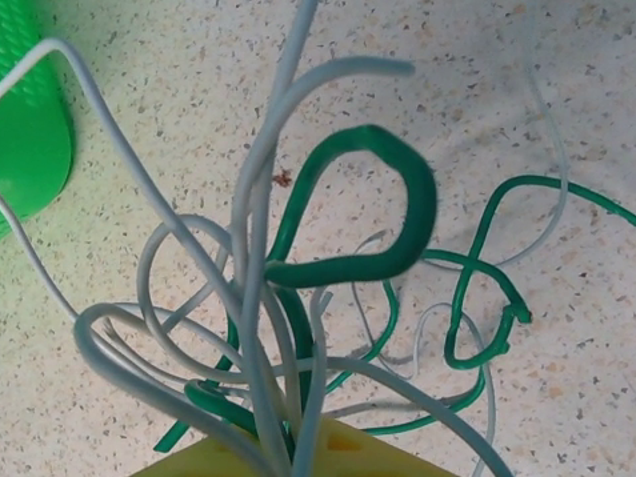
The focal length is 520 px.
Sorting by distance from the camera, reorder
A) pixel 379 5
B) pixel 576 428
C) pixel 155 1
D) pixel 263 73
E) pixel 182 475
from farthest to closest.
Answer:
pixel 155 1, pixel 263 73, pixel 379 5, pixel 576 428, pixel 182 475

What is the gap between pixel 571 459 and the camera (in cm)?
18.3

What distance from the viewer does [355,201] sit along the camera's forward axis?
0.702 ft

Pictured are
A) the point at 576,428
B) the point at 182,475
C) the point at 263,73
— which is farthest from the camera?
the point at 263,73

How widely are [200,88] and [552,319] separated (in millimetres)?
178

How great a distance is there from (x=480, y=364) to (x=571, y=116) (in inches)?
3.64

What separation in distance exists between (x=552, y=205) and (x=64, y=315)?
0.806 ft

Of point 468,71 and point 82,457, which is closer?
point 468,71

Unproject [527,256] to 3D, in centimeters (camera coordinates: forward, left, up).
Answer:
(18.9, -7.4, -0.6)

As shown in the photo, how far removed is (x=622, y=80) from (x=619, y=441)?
4.71 inches

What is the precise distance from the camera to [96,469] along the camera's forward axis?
269 mm

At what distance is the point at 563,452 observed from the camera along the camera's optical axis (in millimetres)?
184

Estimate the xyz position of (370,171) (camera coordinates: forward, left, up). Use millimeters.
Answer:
(211, -20, 27)

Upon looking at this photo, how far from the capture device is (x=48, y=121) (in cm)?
25.3

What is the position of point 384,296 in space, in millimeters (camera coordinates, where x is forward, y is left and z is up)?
(209, -26, -23)

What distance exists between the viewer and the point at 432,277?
0.662ft

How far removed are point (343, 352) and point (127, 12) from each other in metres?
0.200

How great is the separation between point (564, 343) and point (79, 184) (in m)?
0.241

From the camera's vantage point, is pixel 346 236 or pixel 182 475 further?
pixel 346 236

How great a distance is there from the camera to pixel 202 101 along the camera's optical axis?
243mm

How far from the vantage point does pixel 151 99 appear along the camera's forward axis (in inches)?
10.04

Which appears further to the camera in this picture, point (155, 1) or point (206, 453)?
point (155, 1)

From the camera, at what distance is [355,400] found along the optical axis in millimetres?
213
